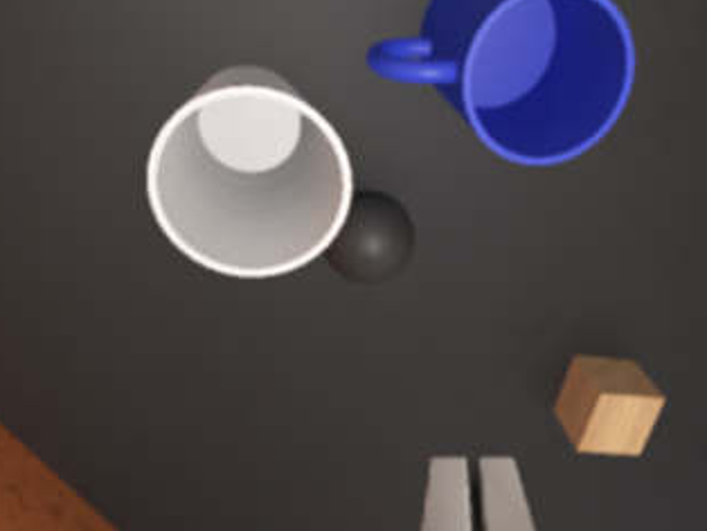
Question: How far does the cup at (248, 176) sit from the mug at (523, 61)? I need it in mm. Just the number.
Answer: 168

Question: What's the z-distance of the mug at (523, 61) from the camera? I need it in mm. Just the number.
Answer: 430

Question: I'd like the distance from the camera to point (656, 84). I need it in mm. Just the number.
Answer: 449

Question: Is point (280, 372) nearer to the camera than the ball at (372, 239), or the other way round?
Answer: ball at (372, 239)

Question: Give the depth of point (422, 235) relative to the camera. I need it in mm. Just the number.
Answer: 474

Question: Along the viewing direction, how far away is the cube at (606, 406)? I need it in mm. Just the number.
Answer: 491

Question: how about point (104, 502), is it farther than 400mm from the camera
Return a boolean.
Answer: true

